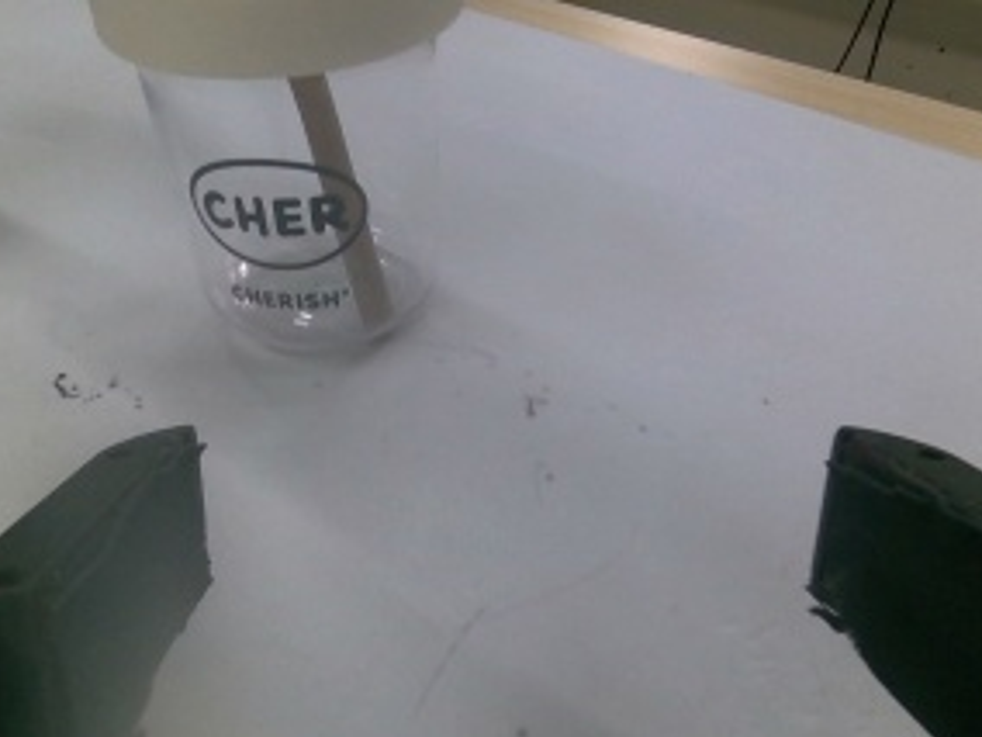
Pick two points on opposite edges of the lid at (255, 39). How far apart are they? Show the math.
Real size ≈ 6.7 cm
Endpoints: (102, 39), (423, 39)
Apparent size = 423 − 102 = 321 px
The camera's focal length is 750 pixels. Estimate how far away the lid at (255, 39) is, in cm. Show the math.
Depth = focal length × real size ÷ apparent size = 750 × 6.7 ÷ 321 = 15.7 cm
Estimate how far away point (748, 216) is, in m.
0.265
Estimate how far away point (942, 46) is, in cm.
117.9
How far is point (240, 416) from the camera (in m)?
0.201
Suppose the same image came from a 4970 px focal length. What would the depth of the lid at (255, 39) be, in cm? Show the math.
Depth = focal length × real size ÷ apparent size = 4970 × 6.7 ÷ 321 = 103.7 cm
